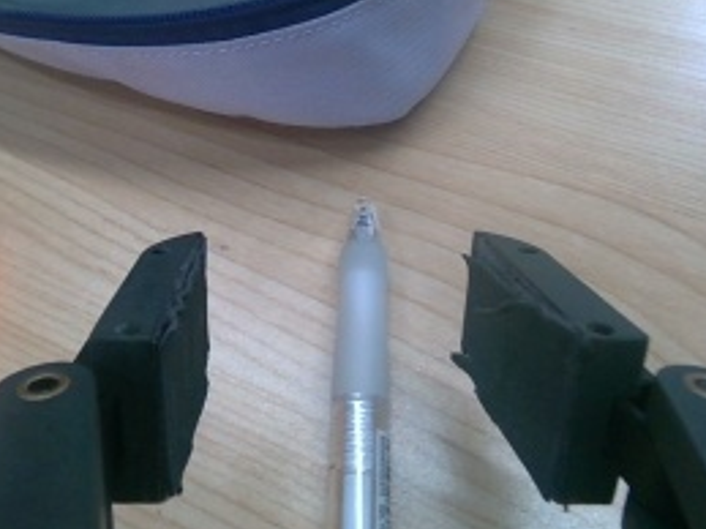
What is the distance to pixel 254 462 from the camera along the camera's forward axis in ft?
0.398

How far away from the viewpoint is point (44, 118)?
0.193 meters

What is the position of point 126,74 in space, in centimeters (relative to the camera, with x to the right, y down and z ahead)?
(-6.2, -5.2, 15.4)

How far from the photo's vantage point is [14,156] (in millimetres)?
183

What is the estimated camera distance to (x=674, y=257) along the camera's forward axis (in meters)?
0.145

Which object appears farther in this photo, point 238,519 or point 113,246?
point 113,246

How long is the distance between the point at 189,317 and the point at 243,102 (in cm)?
8.6

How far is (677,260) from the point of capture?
14.5 cm

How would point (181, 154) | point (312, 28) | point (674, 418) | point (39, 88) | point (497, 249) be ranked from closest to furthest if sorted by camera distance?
point (674, 418) → point (497, 249) → point (312, 28) → point (181, 154) → point (39, 88)

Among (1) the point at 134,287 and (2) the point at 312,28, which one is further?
(2) the point at 312,28

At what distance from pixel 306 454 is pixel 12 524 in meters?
0.080

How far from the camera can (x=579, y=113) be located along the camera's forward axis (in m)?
0.176

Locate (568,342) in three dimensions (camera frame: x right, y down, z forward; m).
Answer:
(0.025, 0.009, 0.073)

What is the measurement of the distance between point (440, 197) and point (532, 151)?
3.0cm

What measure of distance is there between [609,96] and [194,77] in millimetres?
119

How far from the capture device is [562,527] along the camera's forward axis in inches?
4.43

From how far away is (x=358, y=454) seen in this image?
0.365 ft

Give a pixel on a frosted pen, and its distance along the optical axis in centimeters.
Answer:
(358,369), 12.2 centimeters
